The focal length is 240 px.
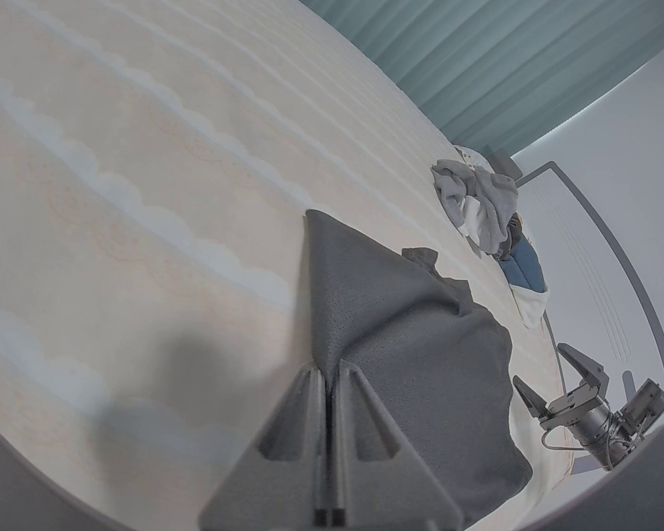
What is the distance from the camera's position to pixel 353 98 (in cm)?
35.4

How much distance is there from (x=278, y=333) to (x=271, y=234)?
0.183 feet

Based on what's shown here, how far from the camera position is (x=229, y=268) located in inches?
4.42

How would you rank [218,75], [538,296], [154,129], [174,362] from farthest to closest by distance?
1. [538,296]
2. [218,75]
3. [154,129]
4. [174,362]

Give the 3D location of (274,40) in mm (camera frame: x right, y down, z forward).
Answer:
(-85, -331, 266)

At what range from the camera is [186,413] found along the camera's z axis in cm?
7.6

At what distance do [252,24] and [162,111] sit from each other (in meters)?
0.295

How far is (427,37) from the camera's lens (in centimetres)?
93.8

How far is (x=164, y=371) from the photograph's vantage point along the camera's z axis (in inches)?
3.04

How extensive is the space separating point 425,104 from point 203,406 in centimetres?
169.3

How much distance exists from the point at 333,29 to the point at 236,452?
121.4 centimetres

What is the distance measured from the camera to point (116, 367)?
0.215 feet

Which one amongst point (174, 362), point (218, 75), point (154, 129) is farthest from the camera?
point (218, 75)

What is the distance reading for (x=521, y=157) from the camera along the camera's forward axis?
1309mm

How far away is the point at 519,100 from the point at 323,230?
180.4 centimetres

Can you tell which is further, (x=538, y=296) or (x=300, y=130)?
(x=538, y=296)

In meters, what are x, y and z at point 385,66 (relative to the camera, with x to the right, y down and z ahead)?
(0.313, -1.129, 1.106)

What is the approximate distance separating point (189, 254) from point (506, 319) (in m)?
0.534

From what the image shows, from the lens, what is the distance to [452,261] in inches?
12.51

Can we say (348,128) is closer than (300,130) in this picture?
No

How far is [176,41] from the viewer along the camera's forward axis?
5.44 inches

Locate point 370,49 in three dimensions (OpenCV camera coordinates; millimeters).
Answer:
(225, -1196, 1041)

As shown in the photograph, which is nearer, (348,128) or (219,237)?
(219,237)
